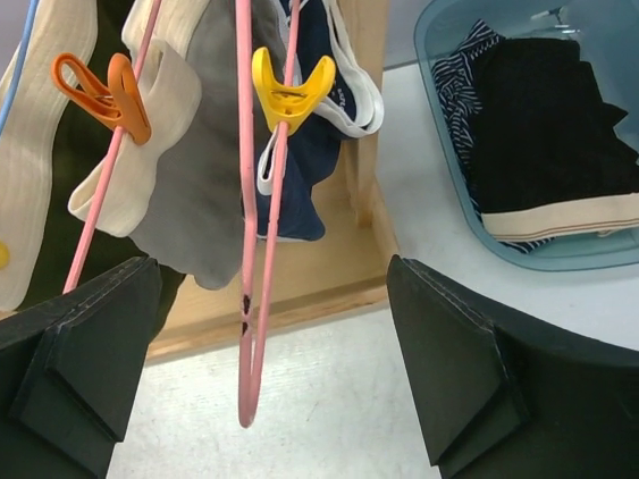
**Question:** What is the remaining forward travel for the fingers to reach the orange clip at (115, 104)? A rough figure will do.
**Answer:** about 8 centimetres

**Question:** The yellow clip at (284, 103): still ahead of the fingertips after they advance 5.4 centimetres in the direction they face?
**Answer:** yes

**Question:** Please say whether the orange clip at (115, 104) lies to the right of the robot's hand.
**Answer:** no

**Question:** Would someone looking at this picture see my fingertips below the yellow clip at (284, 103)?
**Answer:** yes

